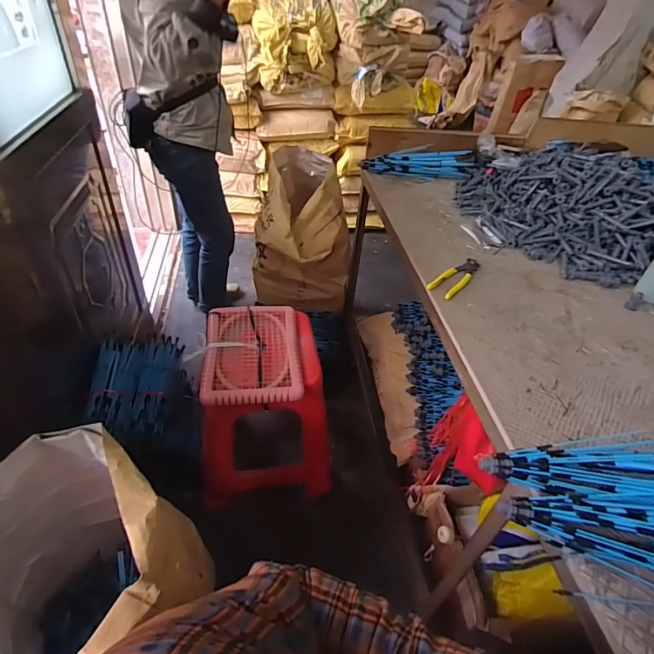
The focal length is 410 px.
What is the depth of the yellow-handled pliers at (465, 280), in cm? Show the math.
Opposite edges: (430, 291), (470, 258)
Real span across the view ≈ 10.9 cm
Span in the image = √((470 − 430)² + (291 − 258)²) = 52 px
Depth = focal length × real span ÷ span in the image = 410 × 10.9 ÷ 52 = 85.9 cm
